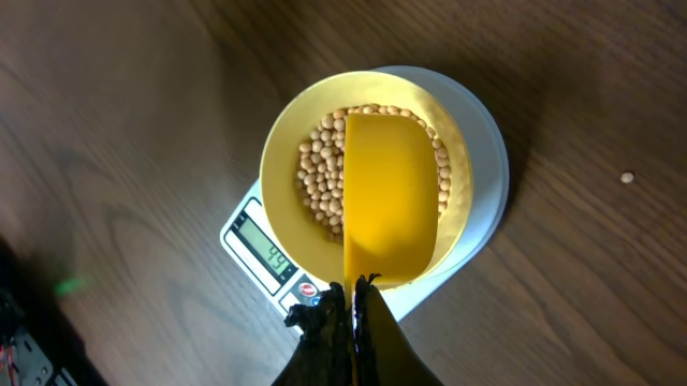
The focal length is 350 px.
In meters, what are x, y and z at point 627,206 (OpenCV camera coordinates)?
(0.180, 0.010, 0.216)

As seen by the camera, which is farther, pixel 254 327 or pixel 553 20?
pixel 254 327

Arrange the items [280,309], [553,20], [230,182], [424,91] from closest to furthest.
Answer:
[424,91]
[553,20]
[280,309]
[230,182]

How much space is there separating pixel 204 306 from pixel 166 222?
89mm

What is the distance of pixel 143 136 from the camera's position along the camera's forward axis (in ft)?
1.119

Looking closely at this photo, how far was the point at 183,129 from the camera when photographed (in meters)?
0.324

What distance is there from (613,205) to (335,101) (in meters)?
0.187

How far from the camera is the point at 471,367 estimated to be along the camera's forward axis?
10.06 inches

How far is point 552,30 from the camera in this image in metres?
0.222

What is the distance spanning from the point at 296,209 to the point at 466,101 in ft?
0.402

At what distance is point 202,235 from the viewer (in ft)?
1.073

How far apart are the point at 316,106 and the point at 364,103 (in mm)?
30

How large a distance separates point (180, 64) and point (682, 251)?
1.315ft

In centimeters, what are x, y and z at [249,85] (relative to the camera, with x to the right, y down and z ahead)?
(-7.7, -9.1, 29.7)

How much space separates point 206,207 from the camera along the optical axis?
32.3 cm

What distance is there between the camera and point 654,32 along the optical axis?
20.5cm

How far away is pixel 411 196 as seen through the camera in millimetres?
113

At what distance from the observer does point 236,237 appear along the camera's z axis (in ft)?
0.965

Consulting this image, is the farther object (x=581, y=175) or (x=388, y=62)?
(x=388, y=62)

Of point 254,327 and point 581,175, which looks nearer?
point 581,175

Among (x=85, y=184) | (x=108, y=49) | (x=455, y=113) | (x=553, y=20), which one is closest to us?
(x=455, y=113)

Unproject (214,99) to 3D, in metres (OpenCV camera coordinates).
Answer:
(-0.113, -0.082, 0.310)

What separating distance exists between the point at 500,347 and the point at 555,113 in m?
0.167
